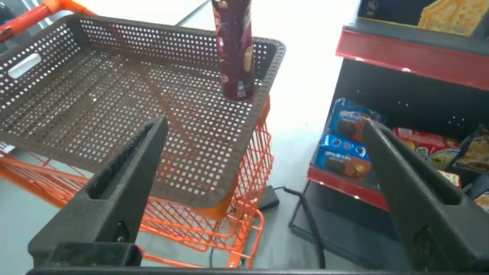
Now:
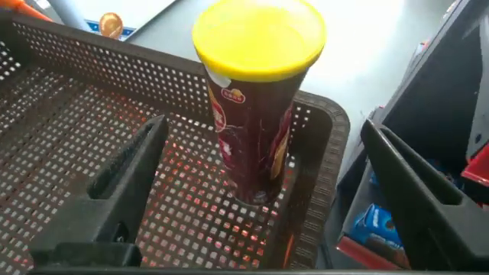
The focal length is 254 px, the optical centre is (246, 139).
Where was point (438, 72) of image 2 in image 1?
hidden
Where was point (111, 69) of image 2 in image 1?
[141, 42]
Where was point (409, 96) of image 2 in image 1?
[350, 66]
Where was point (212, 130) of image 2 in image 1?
[210, 74]
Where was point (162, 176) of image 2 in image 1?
[181, 98]
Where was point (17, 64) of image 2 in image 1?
[79, 48]
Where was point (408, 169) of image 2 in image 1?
on the gripper
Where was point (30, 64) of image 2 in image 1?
[86, 48]
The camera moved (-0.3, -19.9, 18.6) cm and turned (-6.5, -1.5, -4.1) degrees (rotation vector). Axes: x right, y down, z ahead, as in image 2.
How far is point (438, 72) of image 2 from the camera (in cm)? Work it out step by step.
Same point in image 1: hidden, so can't triangulate
Estimated depth ≈ 51.7 cm
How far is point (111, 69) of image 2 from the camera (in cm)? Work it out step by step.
Same point in image 1: (141, 42)
Lens distortion: small
With the camera's turn undone = (141, 42) rotated by (6.5, 1.5, 4.1) degrees = (152, 1)
Parallax in y = 1 - 69 = -68 px
Pixels from centre = 1 - 139 = -138 px
Depth = (focal length * move down - pixels from centre * move ahead) / parallax = (254 * (-19.9) - (-138) * 18.6) / (-68) = (-5054.6 - (-2566.8)) / (-68) = -2487.8 / (-68) = 36.6 cm
